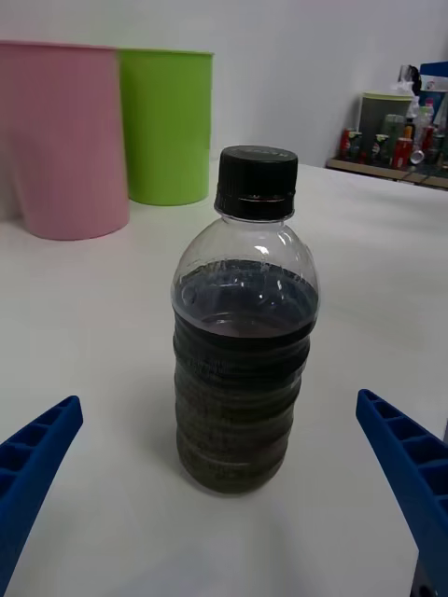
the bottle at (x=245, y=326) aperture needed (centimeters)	6.3
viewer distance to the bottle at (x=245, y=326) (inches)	5.8
